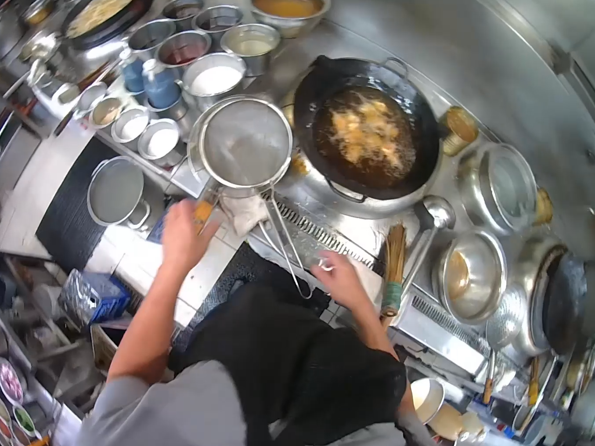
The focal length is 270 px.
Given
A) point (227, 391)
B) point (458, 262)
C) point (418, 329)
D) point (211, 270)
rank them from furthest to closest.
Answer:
point (211, 270) > point (458, 262) > point (418, 329) > point (227, 391)

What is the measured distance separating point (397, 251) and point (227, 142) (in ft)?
1.848

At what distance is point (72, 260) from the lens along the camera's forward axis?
4.342 feet

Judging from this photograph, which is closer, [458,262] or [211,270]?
[458,262]

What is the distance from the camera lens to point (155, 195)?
1.077 metres

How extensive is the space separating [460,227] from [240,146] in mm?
817

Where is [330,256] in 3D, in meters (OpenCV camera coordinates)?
(0.073, 0.073, 0.594)

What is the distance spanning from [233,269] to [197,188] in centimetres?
82.6

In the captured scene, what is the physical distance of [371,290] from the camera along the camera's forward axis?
0.703 m

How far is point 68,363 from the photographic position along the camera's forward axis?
2.998 feet

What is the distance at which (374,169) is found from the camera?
71.6 centimetres

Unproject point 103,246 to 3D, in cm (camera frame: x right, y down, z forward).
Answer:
(-119.7, 13.0, 135.9)

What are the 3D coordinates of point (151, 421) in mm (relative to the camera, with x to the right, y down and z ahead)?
(-116, 162, 151)

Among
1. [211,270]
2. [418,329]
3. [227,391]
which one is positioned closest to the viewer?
[227,391]

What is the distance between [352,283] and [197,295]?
1126mm

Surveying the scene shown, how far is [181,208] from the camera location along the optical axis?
0.468 meters

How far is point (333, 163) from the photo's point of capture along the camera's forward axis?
2.269 feet

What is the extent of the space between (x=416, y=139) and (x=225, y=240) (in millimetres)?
1092

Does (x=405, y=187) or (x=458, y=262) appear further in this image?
(x=458, y=262)

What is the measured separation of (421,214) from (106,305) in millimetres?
1457

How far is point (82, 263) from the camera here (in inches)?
52.01

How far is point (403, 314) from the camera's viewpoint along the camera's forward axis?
27.76 inches
